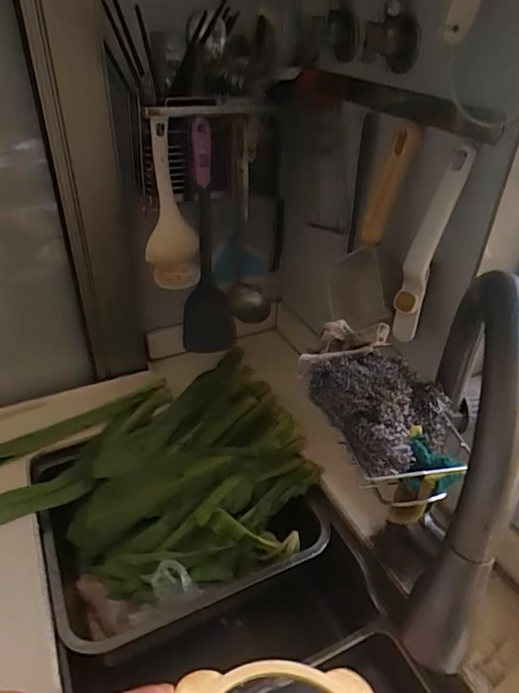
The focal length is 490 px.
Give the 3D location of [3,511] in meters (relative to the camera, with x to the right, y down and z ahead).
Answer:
(-0.325, 0.209, 0.620)

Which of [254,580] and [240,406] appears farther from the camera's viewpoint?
[240,406]

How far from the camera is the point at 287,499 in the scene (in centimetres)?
66.4

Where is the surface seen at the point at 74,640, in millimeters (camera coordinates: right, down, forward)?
(-200, 318, 528)

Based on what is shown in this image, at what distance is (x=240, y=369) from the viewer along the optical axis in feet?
2.797

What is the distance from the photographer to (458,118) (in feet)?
1.548

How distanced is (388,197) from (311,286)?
27.4 centimetres

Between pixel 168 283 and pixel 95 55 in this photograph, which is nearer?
pixel 95 55

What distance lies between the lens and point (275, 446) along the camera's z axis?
0.689m

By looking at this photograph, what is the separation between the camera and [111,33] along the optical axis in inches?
20.26

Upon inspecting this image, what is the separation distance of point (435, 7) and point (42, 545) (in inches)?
30.51

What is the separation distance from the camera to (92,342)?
86.1cm

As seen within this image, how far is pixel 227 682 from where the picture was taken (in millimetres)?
424

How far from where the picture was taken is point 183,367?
87.1cm

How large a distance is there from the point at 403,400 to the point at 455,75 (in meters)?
0.338

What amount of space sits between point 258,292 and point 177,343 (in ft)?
0.570

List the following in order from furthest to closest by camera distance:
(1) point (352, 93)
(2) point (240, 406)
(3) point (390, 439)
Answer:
(2) point (240, 406)
(1) point (352, 93)
(3) point (390, 439)

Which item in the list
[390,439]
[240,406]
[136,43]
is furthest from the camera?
[240,406]

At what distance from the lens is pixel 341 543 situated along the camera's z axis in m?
0.699

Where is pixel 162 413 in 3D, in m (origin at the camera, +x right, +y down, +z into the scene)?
(-0.153, 0.106, 0.772)

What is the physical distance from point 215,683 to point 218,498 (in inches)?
10.69

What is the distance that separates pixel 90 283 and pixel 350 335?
47.2cm

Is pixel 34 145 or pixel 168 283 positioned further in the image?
pixel 34 145
